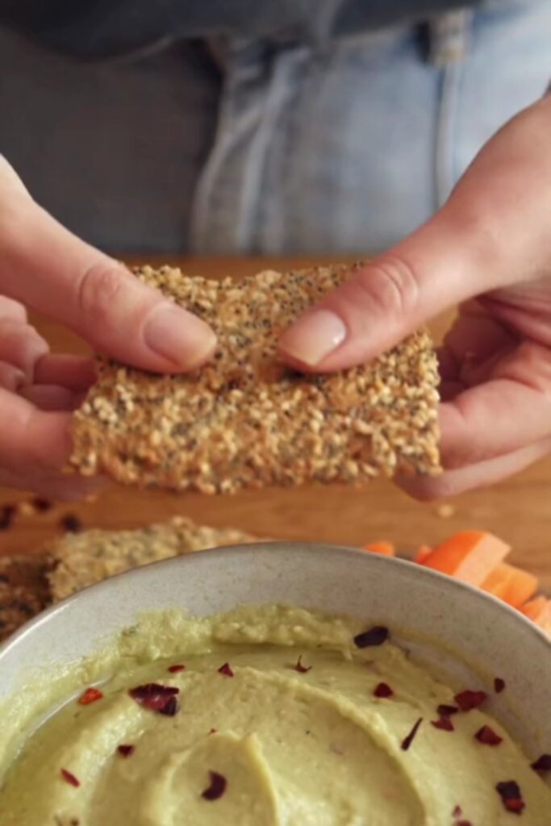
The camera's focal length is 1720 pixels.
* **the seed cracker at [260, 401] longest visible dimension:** 79 mm
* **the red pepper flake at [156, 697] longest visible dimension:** 11 mm
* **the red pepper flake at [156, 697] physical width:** 6 mm
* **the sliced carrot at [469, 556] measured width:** 14 mm
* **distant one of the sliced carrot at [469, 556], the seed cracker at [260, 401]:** the sliced carrot
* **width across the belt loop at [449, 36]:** 13 mm
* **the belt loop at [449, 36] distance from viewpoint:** 558 mm
